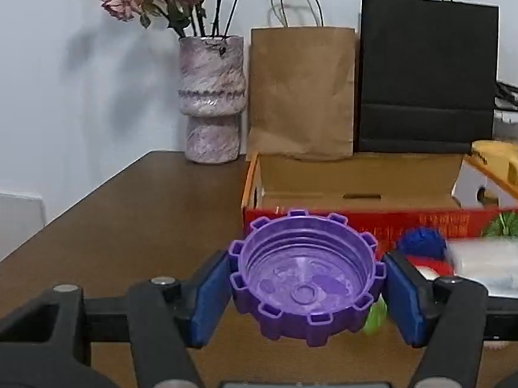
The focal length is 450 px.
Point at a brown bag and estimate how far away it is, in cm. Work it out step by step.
Position in the image: (302, 68)
Endpoints: (249, 69), (354, 73)
Size in the image = sqrt((354 - 249)^2 + (73 - 69)^2) = 105 px
True size: about 20.7 cm
Distance from the camera = focal length * true size / size in the image = 450 * 20.7 / 105 = 88.7 cm
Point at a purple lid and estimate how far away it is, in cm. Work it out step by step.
Position in the image: (305, 274)
Endpoints: (230, 278), (384, 278)
Size in the image = 384 - 230 = 154 px
True size: about 4.8 cm
Distance from the camera = focal length * true size / size in the image = 450 * 4.8 / 154 = 14.0 cm
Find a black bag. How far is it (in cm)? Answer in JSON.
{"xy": [429, 54], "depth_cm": 77.7}
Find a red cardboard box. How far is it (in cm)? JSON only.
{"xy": [386, 195], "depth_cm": 68.9}
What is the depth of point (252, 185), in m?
0.53
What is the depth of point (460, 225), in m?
0.46
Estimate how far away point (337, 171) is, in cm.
67.7
